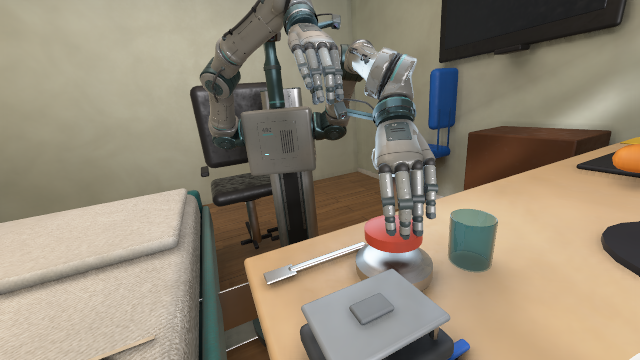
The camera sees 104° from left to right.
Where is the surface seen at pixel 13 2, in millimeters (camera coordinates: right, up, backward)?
(-2431, 1408, -1994)

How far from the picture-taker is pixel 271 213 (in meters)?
2.541

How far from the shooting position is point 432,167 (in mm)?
327

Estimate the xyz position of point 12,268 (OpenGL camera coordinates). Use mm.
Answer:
(-1072, -309, -877)

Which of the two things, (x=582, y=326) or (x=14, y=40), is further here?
(x=14, y=40)

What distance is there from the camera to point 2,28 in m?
2.002

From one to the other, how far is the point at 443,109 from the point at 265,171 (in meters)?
1.719

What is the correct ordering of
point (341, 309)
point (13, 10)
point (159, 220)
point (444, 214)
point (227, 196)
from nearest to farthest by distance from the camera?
point (341, 309)
point (444, 214)
point (159, 220)
point (227, 196)
point (13, 10)

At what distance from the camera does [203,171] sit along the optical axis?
5.292 feet

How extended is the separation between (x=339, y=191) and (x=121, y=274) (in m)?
2.307

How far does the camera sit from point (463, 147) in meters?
2.119

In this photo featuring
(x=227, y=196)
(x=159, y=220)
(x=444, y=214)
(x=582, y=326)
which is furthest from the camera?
(x=227, y=196)

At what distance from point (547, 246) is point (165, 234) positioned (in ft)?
3.899

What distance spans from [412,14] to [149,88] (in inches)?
102.97

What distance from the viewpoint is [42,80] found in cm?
216.2

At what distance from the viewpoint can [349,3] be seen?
3103mm

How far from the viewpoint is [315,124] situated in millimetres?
926

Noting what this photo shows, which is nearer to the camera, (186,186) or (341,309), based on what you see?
(341,309)

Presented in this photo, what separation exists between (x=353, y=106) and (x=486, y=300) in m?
3.337

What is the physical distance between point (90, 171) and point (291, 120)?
262.1 centimetres

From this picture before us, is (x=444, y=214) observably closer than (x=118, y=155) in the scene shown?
Yes

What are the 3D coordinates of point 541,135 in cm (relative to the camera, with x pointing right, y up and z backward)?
(120.1, 24.1, -136.3)

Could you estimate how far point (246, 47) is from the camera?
593 mm
